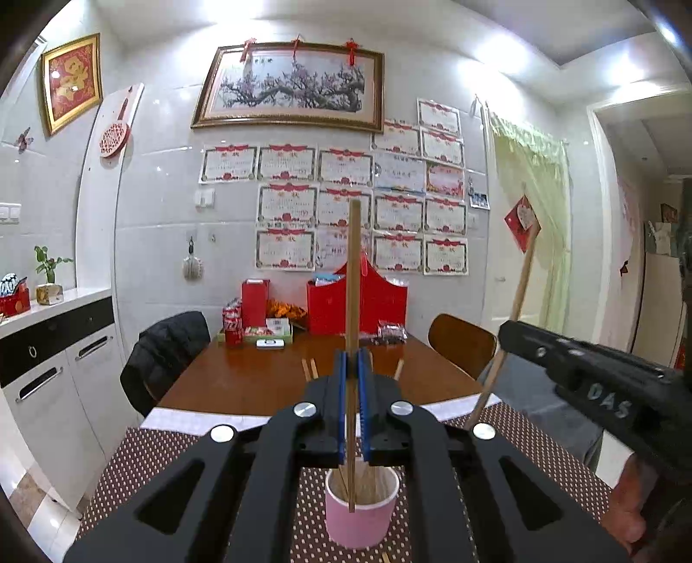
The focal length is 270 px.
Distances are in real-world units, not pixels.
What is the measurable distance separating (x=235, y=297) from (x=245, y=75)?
3.854 feet

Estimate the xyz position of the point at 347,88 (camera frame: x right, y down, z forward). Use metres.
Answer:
(-0.002, -1.047, 1.104)

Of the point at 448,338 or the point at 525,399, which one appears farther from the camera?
the point at 448,338

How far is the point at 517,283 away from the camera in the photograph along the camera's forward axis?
1.619 m

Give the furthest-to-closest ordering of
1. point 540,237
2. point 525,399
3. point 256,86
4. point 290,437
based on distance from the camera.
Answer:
point 540,237 > point 256,86 > point 525,399 > point 290,437

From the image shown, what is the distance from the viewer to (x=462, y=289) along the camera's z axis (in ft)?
4.629

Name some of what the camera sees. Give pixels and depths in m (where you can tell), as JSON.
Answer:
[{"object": "wooden chopstick", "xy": [353, 268]}, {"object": "cabinet", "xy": [56, 347]}, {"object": "pink paper cup", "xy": [360, 517], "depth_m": 0.199}, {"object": "wooden table", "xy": [241, 376], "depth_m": 0.663}]

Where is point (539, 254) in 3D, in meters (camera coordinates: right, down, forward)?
(1.482, -0.276, 1.675)

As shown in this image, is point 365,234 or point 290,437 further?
point 365,234

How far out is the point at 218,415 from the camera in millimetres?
473

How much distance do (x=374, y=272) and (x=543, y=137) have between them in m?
1.822

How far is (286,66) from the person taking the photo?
39.97 inches

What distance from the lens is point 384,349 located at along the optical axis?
945 millimetres

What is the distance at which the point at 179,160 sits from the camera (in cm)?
101.2

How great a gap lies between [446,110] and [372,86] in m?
0.468

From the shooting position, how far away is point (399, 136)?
1210mm

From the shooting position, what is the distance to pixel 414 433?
0.068 meters

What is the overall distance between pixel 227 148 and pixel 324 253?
0.715 m
